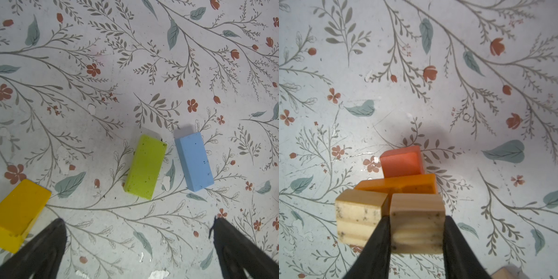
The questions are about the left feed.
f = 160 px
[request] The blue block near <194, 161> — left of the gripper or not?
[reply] no
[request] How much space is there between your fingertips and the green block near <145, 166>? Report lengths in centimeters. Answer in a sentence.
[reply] The green block near <145, 166> is 7.7 cm away.
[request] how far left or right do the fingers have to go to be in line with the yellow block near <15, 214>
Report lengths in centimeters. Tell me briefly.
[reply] Maybe 10.4 cm left.
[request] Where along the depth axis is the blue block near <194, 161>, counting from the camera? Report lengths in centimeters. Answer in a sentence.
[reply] It's 18.3 cm away.
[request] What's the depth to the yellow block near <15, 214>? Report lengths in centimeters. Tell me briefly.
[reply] 13.1 cm, roughly.
